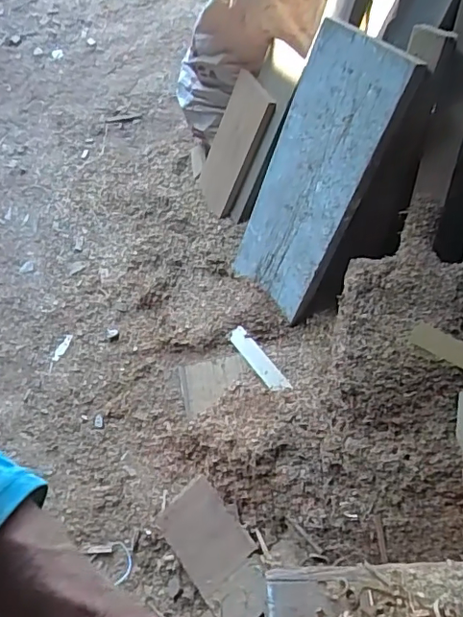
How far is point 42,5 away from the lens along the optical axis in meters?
2.263

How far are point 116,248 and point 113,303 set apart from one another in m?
0.197

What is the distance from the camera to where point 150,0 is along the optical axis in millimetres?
2400

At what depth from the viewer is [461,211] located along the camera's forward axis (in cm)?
109.8

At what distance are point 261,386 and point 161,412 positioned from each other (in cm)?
24.5

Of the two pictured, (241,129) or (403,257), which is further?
(241,129)

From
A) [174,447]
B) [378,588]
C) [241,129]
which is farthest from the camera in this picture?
[241,129]

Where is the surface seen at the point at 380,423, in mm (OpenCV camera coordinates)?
(287, 222, 1044)

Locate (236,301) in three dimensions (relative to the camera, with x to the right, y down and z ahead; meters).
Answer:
(0.013, -0.017, 1.389)

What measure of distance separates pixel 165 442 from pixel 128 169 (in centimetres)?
94.2

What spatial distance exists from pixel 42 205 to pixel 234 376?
2.824ft

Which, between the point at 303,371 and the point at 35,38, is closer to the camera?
the point at 303,371

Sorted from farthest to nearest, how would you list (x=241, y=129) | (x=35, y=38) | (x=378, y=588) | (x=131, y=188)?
(x=35, y=38)
(x=131, y=188)
(x=241, y=129)
(x=378, y=588)

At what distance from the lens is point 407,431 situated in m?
1.025

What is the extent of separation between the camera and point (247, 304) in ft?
4.507

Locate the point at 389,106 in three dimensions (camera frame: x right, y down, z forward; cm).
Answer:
(30.6, -39.1, 104.7)

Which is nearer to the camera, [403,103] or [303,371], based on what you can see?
[403,103]

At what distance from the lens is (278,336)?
4.364 feet

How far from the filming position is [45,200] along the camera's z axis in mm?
1686

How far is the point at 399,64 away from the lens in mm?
1024

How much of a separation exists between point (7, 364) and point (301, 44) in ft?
3.905

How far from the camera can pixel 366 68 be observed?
1057mm

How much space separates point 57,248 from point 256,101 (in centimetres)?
71.2
